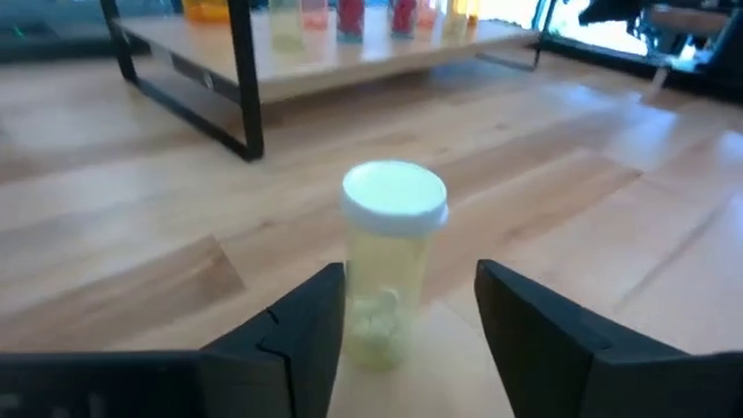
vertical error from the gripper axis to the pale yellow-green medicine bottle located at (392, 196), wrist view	up by 2.9 cm
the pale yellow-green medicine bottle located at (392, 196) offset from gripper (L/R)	left by 0.6 cm
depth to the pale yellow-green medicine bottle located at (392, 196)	8.8 cm
